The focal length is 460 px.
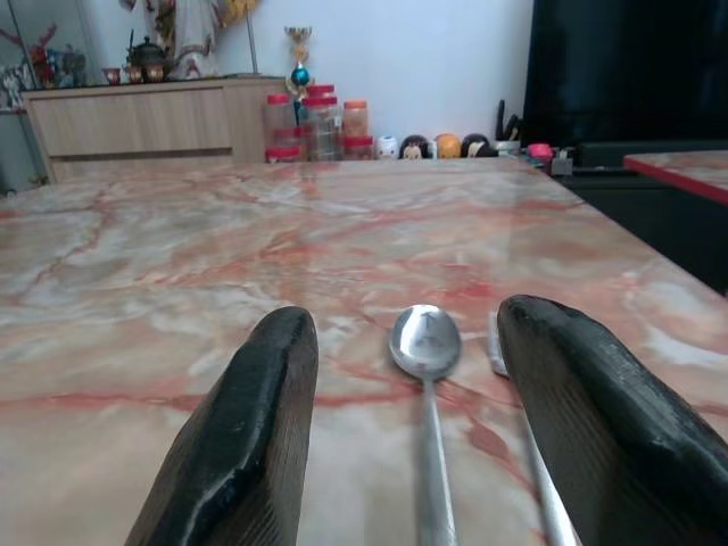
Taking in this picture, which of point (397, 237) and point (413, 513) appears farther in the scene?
point (397, 237)

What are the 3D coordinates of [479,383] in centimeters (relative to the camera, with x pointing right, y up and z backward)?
(6.2, -6.0, -24.3)

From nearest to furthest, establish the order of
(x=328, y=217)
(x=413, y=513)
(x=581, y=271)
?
(x=413, y=513), (x=581, y=271), (x=328, y=217)

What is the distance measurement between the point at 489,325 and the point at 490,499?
135 millimetres

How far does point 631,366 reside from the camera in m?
0.07

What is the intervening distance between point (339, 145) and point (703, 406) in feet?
4.64

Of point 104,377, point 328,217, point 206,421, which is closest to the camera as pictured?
point 206,421

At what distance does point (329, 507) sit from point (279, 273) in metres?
0.24

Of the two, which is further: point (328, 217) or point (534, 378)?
point (328, 217)

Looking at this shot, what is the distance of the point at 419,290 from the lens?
35.2 centimetres

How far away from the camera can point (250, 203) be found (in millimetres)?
634

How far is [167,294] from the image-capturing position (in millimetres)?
365

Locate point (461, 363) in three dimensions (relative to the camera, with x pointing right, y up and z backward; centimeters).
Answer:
(5.6, -5.3, -26.1)

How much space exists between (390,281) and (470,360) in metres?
0.12

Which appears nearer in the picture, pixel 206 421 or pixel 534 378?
pixel 206 421

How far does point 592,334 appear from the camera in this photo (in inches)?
2.93

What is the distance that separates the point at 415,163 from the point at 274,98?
718 mm

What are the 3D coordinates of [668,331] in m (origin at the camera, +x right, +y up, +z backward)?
(0.189, -0.038, -0.282)

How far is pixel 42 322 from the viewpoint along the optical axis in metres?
0.33

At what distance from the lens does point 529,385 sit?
0.295 feet

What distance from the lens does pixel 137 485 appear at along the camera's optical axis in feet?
0.63

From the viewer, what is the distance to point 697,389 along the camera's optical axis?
0.23 m

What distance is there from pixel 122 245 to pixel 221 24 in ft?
4.33
